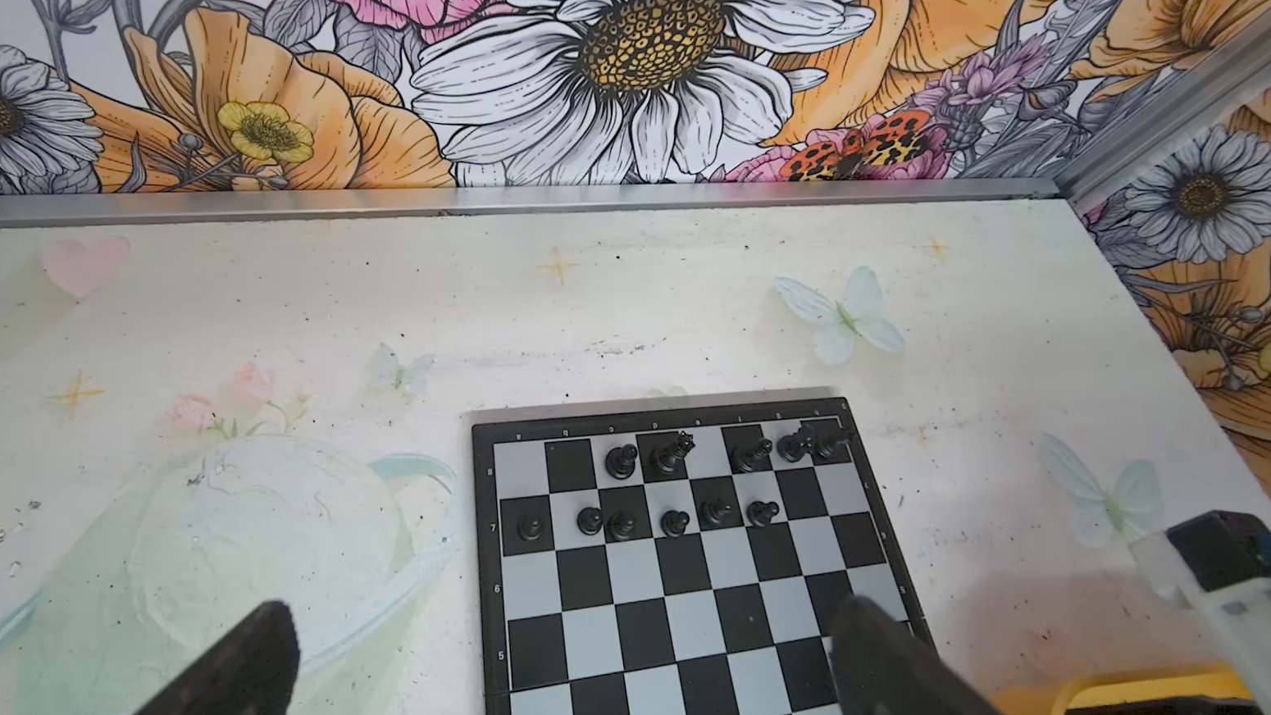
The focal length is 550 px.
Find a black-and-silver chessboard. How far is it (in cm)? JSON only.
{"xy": [662, 708], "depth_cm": 30.9}
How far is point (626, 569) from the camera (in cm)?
33.9
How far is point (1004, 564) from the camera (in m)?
0.40
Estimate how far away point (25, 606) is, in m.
0.29
